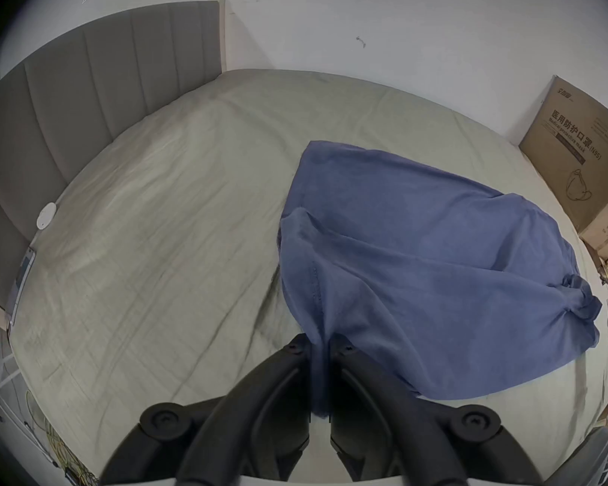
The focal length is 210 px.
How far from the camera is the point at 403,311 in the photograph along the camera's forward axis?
164 mm

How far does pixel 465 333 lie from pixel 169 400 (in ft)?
0.874

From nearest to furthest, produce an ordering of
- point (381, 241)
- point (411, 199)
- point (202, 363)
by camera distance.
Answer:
point (202, 363) < point (381, 241) < point (411, 199)

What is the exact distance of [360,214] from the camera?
23.6cm

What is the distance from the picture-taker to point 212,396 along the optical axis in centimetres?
12.7

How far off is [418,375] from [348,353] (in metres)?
0.098

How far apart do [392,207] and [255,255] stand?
0.562 feet

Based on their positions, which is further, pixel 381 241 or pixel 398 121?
pixel 398 121

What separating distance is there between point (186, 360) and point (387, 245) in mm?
218

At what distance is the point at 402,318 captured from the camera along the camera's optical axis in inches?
6.29

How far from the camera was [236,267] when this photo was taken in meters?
0.193

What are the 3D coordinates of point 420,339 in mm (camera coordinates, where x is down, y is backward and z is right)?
(82, -150, 97)

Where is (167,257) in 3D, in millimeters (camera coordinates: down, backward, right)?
(15, -194, -142)

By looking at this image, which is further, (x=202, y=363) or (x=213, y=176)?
(x=213, y=176)

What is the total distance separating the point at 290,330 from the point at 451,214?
25.7 cm

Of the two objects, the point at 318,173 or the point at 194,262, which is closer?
the point at 194,262

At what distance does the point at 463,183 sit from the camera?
0.959 feet

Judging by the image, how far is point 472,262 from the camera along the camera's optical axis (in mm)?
203

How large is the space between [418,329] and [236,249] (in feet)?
0.605

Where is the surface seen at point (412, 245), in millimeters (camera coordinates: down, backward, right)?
(2, -213, 118)

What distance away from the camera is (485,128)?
0.620 meters

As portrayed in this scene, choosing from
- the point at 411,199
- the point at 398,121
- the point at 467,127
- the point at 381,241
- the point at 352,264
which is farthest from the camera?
the point at 467,127

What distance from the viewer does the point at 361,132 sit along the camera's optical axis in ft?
1.191
